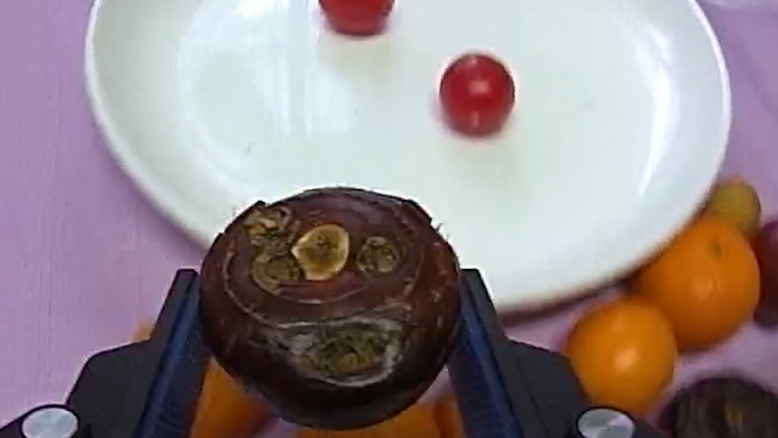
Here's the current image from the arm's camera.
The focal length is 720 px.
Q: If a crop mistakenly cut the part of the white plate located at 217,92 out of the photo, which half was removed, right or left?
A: left
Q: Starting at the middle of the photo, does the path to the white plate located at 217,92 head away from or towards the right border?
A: away from
